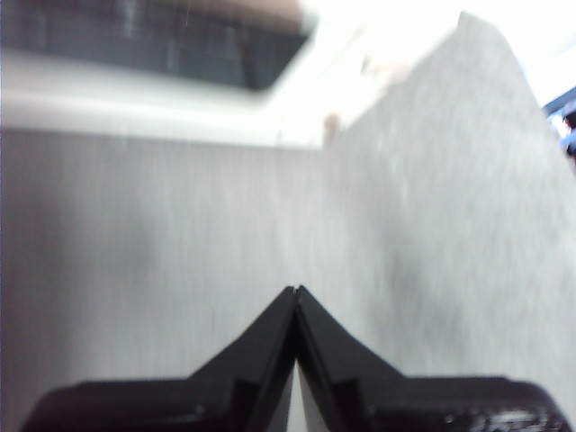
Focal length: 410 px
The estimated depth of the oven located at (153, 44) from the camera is 26 centimetres.
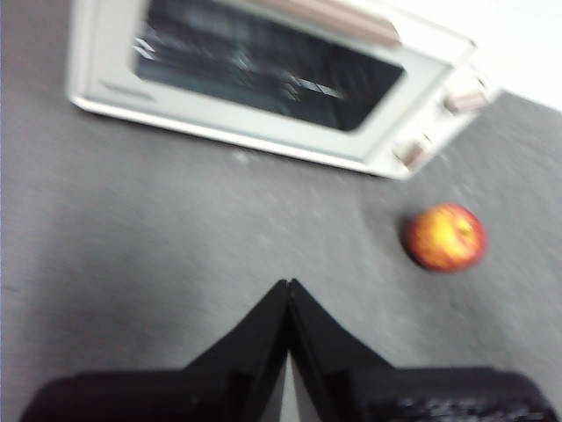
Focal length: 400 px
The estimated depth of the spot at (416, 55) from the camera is 34 centimetres.
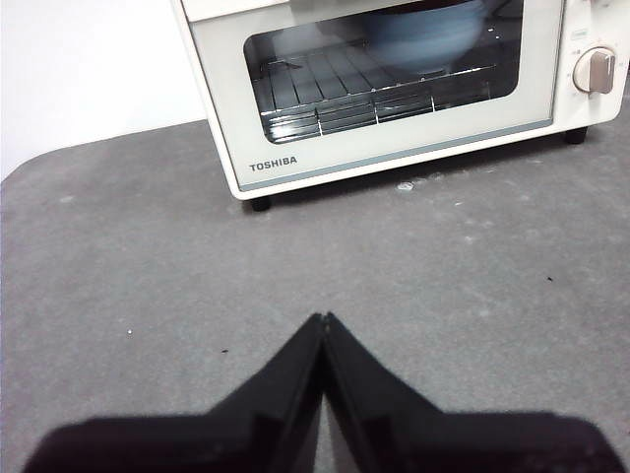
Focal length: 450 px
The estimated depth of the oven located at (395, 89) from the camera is 38 centimetres.
